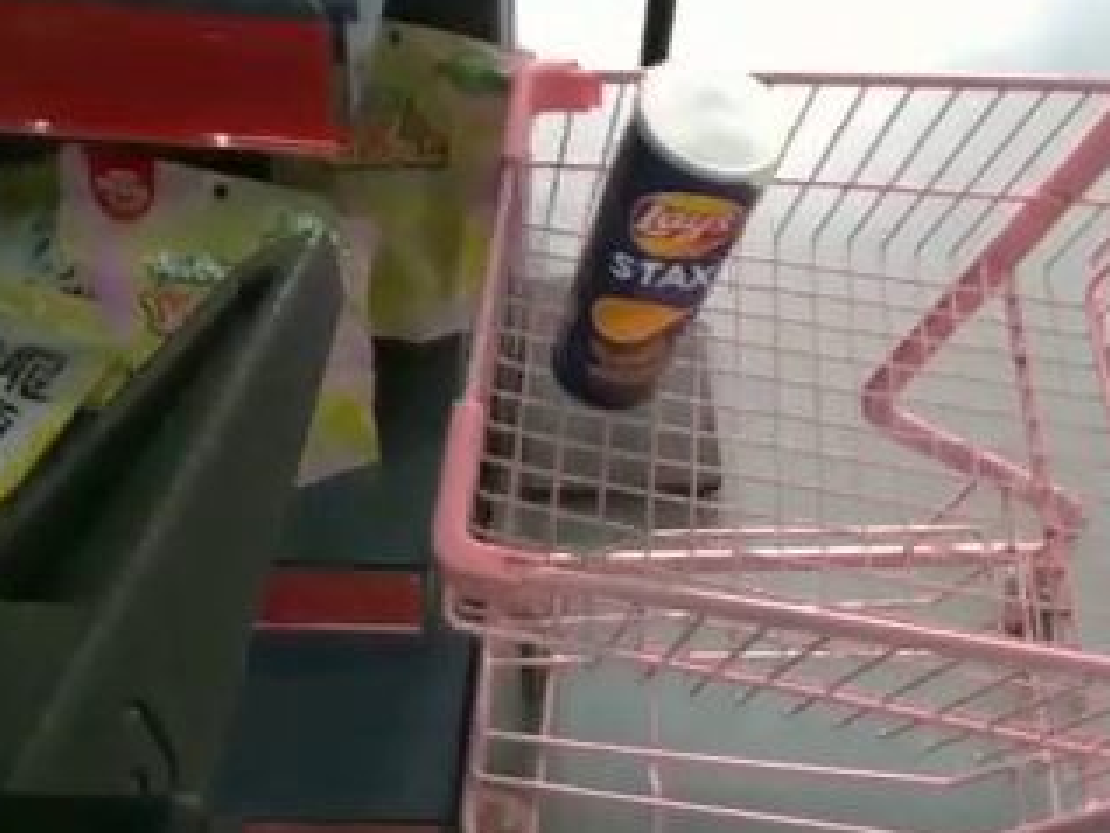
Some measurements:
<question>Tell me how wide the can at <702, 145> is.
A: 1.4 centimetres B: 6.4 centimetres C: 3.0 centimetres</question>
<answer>B: 6.4 centimetres</answer>
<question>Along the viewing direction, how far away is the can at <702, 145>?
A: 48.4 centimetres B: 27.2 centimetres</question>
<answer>A: 48.4 centimetres</answer>
